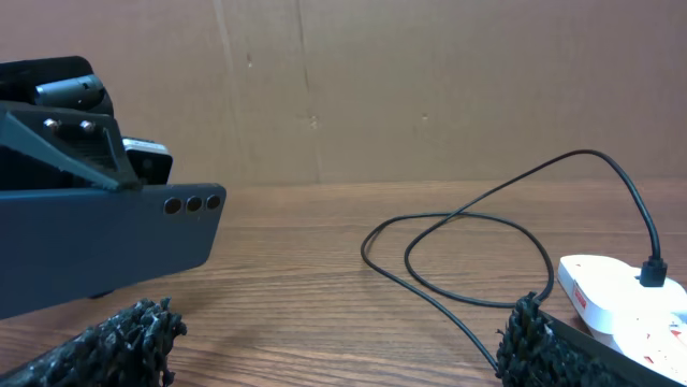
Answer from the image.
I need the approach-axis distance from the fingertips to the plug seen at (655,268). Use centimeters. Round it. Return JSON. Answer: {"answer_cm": 14}
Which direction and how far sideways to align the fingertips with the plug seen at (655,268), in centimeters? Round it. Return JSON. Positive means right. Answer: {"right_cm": 23}
